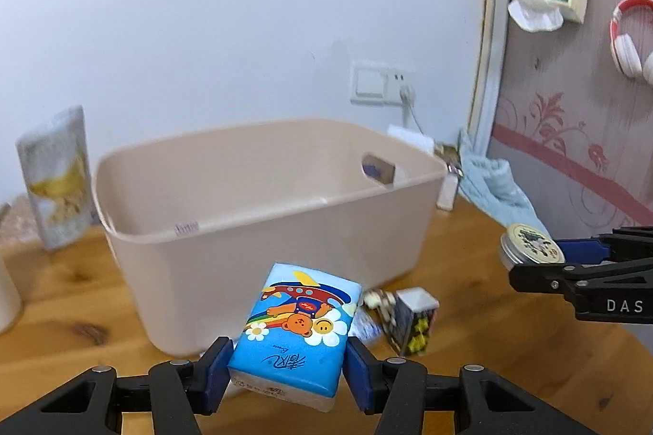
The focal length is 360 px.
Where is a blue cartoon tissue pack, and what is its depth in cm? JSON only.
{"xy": [290, 349], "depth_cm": 13.6}
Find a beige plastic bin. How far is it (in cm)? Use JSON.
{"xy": [200, 213], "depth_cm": 40.0}
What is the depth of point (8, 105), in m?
0.426
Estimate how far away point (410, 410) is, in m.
0.074
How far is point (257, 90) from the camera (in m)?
0.604
